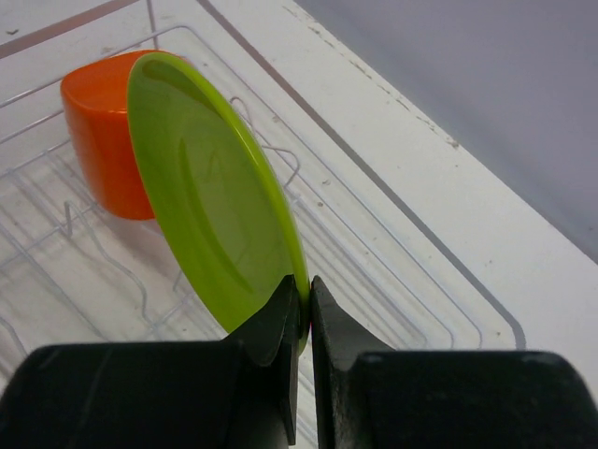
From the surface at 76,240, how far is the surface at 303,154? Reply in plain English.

Estimated: 234 mm.

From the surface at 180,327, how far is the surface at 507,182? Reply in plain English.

Estimated: 451 mm.

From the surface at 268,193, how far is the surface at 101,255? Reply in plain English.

Estimated: 253 mm.

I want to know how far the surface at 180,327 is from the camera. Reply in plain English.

311 mm.

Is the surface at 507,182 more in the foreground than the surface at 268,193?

No

